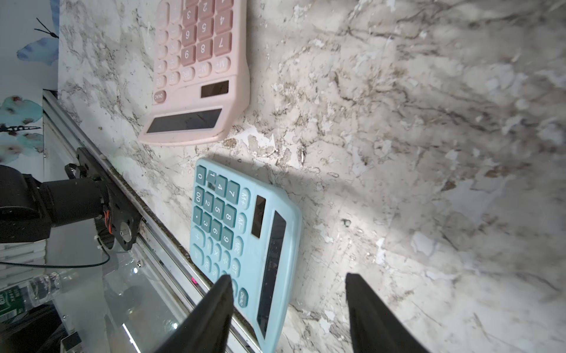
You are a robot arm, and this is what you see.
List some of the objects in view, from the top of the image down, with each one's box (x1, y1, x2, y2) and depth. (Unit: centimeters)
- pink calculator: [138, 0, 250, 146], 17.2 cm
- light blue calculator: [190, 159, 302, 352], 15.8 cm

